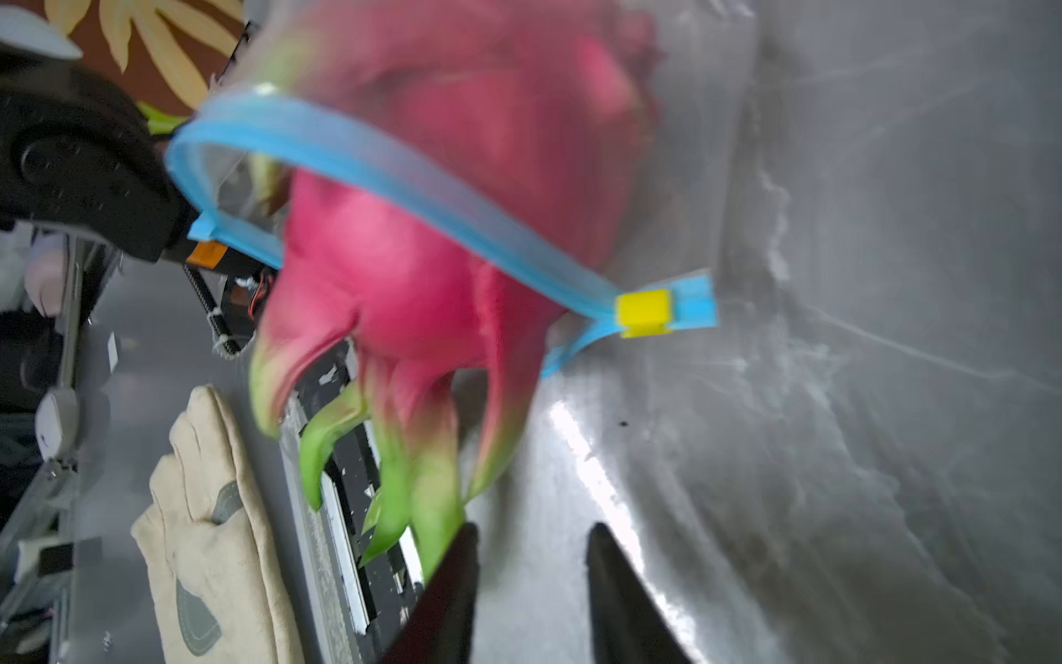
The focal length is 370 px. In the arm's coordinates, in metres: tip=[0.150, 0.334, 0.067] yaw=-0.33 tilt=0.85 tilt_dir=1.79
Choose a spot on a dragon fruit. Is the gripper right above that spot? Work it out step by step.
Dragon fruit: pixel (506, 86)
Spot straight below the gripper: (607, 504)
Error right in the image ≈ 0.013 m (measured parallel to the ground, though from here the point appears left of the landing spot)
Error up in the image ≈ 0.093 m
Image right, in the arm's axes = (cos(yaw), sin(yaw)) = (cos(-0.33), sin(-0.33)) = (0.946, -0.324)
Image up, in the arm's axes = (-sin(yaw), cos(yaw)) = (0.324, 0.946)
Move = error right · image right + error up · image up = 0.013 · (0.946, -0.324) + 0.093 · (0.324, 0.946) = (0.042, 0.084) m
New position = tip + move = (0.150, 0.334) + (0.042, 0.084) = (0.192, 0.418) m
Length of the move = √(0.042² + 0.084²) = 0.094 m
Lined up (within 0.02 m)? 0.094 ≥ 0.02, so no
